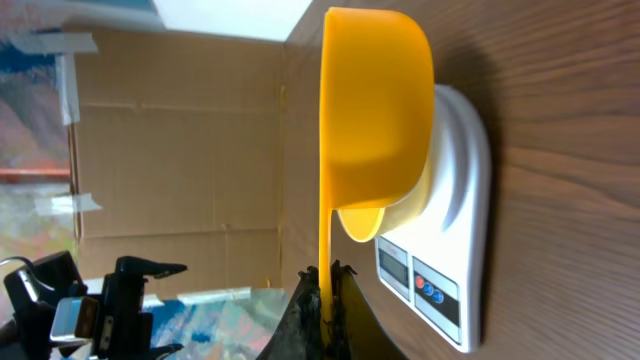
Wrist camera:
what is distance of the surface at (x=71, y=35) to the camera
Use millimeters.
866

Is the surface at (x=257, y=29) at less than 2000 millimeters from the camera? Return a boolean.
True

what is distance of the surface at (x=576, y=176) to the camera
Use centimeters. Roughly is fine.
19

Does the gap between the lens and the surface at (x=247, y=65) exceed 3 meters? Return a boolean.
False

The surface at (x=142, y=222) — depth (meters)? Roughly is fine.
0.98

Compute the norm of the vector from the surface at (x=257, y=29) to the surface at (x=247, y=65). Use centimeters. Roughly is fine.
12

